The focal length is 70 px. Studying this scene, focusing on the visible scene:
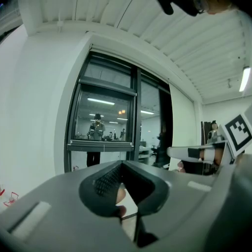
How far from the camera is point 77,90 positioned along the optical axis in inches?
27.70

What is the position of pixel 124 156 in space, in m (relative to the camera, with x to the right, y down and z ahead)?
(-0.016, 0.443, 1.038)

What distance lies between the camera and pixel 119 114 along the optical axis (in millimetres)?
977

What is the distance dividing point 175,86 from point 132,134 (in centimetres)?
164.2

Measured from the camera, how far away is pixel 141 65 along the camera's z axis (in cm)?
107.6

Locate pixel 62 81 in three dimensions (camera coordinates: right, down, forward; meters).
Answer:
(-0.509, -0.364, 0.423)

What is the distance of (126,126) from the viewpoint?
1.007 metres

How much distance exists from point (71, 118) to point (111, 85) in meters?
0.616

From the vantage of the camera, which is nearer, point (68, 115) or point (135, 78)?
point (68, 115)

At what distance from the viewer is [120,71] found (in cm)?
116.4

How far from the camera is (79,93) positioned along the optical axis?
0.747m

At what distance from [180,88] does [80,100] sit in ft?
7.289

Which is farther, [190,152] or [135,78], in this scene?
[135,78]

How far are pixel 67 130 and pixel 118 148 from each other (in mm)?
606

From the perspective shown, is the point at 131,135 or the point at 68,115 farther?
the point at 131,135

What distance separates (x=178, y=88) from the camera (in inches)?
61.65

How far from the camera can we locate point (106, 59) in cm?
99.5
